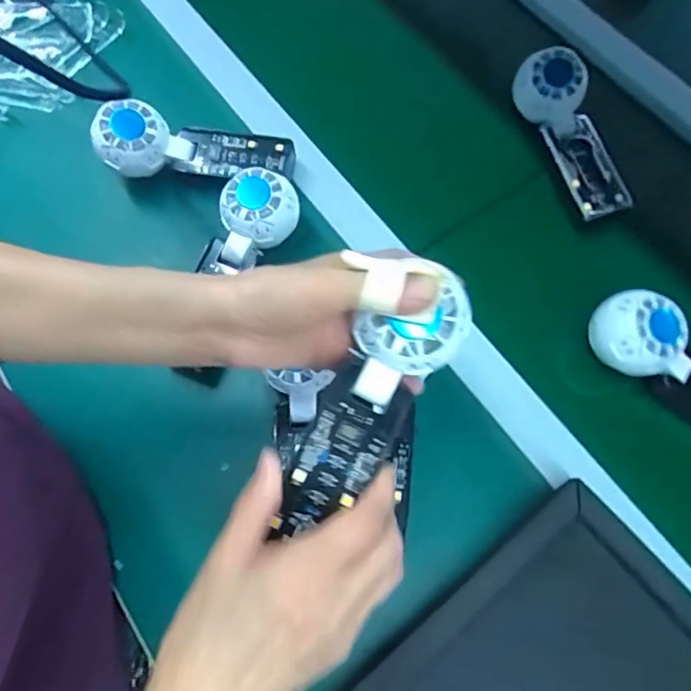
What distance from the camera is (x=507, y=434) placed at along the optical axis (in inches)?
15.24

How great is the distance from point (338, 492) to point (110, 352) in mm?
141

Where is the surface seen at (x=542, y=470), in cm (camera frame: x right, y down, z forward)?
(14.6, 9.3, 37.6)

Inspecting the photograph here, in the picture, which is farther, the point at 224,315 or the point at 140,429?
the point at 140,429

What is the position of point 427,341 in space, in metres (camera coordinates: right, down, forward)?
(0.043, -0.002, 0.265)

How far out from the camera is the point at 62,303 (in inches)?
10.30

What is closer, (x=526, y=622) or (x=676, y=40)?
(x=526, y=622)

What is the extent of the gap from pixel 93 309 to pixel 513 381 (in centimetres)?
30.0

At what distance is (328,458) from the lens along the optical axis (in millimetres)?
264

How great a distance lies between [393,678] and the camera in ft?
1.07

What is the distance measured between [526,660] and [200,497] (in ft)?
0.86

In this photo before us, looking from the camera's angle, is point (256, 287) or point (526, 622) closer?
point (256, 287)

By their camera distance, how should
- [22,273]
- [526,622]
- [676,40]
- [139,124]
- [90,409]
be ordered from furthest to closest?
1. [676,40]
2. [139,124]
3. [90,409]
4. [526,622]
5. [22,273]

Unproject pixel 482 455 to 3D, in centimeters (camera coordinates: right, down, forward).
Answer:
(10.7, 8.5, 39.5)

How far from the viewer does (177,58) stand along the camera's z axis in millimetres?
529

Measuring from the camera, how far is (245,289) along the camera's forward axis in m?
0.25

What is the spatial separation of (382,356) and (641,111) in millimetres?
427

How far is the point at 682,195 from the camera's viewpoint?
1.819ft

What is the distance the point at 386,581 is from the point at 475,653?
0.503 ft

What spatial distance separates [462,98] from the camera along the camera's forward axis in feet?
2.08

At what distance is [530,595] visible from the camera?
344 millimetres

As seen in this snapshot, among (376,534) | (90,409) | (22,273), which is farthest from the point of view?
(90,409)

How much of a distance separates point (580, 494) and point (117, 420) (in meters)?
0.35
